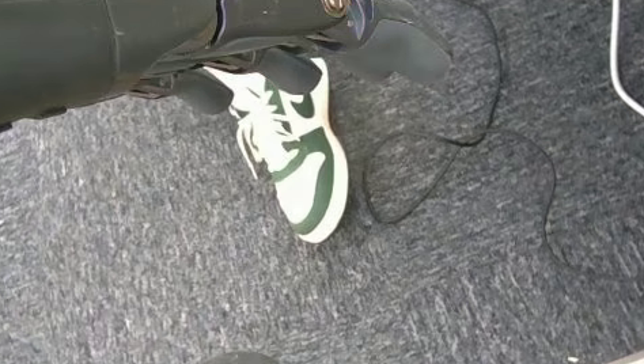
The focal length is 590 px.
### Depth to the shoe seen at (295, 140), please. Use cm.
approximately 67.0 cm

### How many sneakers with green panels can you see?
There is one sneaker with green panels.

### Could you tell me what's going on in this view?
A dark robotic hand reaches in from the top of the view, above a white and green sneaker on a grey carpet. A thin black cable loops across the floor beside the shoe, and part of a white cable shows at the right edge.

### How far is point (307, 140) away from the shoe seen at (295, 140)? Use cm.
approximately 1.4 cm

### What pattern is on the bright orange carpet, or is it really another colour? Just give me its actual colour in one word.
Grey

